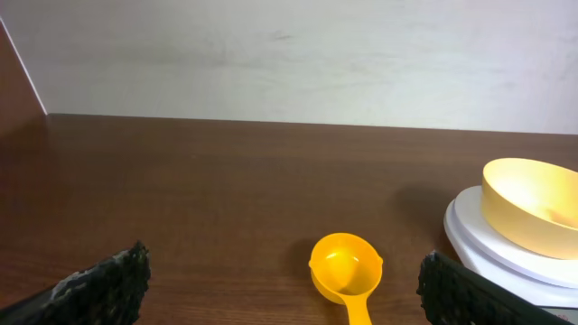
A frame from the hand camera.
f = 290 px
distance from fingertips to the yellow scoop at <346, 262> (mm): 217
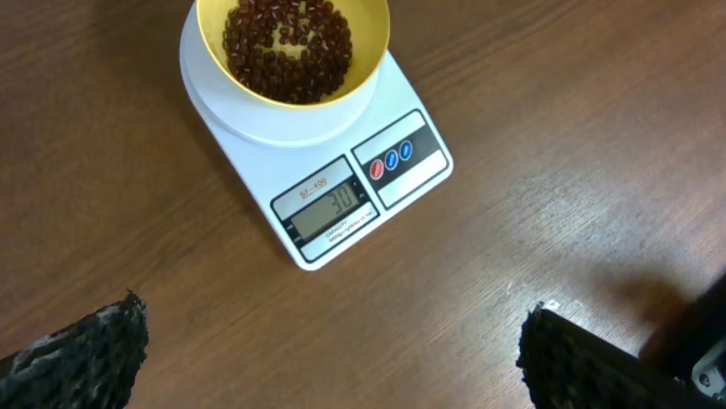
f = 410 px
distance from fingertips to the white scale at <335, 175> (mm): 217
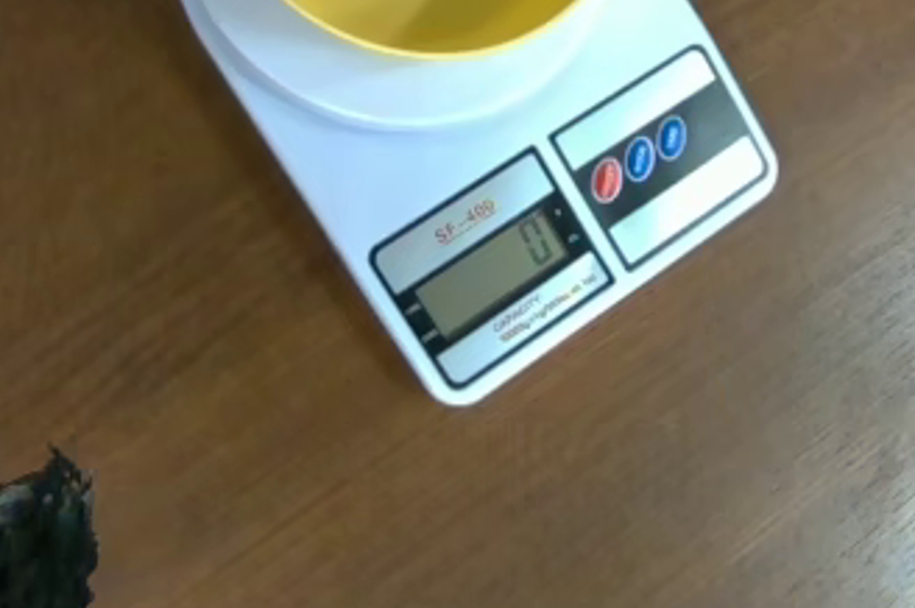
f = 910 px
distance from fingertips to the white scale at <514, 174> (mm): 219
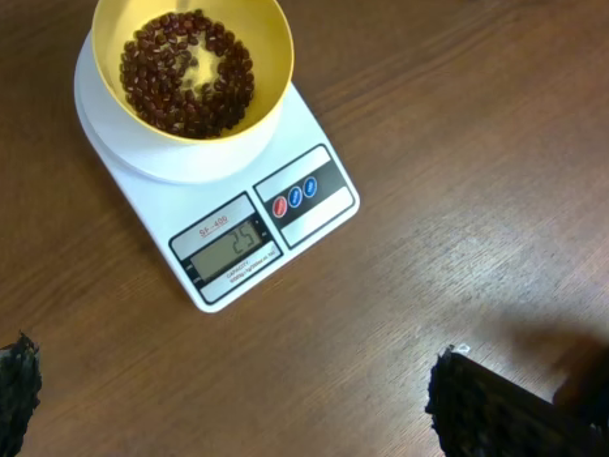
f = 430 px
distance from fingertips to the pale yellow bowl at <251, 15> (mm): 255
